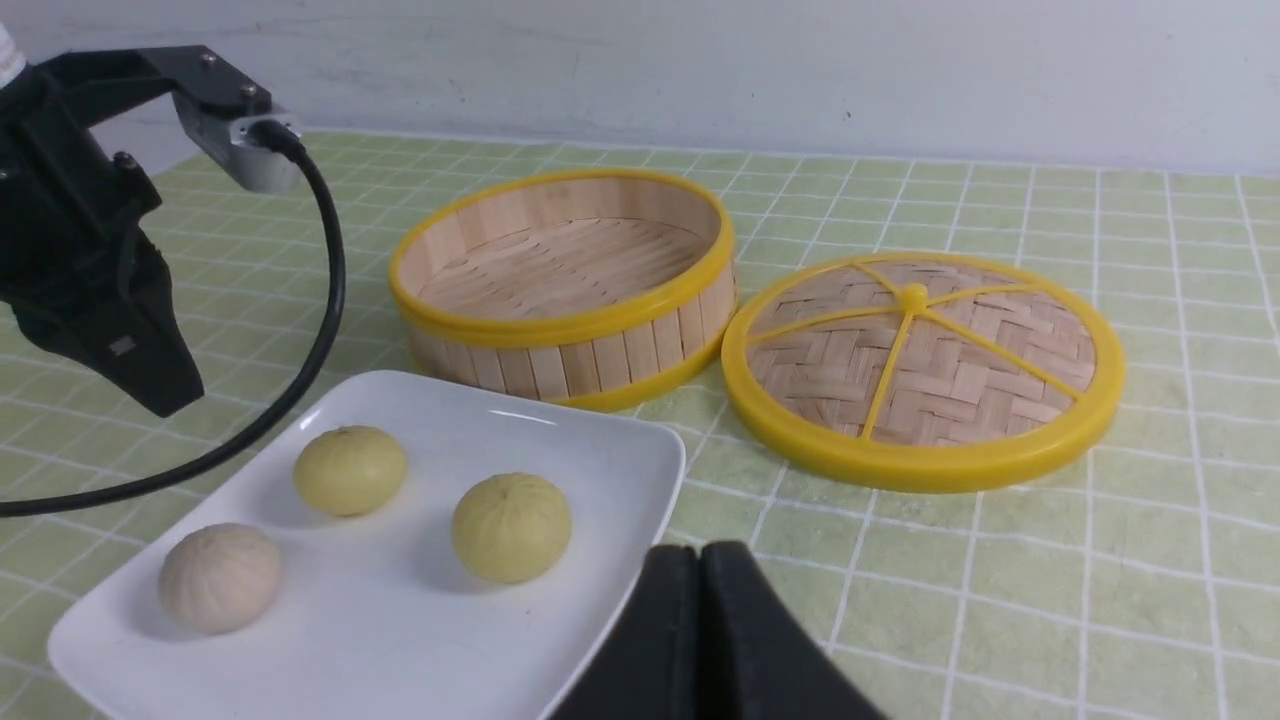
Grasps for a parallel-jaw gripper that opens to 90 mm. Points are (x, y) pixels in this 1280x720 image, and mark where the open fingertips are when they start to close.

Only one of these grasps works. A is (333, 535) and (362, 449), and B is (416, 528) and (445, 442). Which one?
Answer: A

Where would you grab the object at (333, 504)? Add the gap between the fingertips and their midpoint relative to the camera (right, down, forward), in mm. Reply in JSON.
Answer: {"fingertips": [[283, 490], [423, 480]], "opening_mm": 75, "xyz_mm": [-161, 58, 479]}

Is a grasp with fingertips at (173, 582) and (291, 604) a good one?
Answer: Yes

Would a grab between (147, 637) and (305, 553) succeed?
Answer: Yes

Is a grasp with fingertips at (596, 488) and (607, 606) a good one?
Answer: No

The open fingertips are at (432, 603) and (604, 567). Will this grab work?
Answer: No

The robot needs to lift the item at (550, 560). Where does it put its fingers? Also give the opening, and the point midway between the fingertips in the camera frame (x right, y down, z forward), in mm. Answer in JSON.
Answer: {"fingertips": [[421, 555], [610, 535]], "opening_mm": 90, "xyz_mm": [-68, 80, 429]}

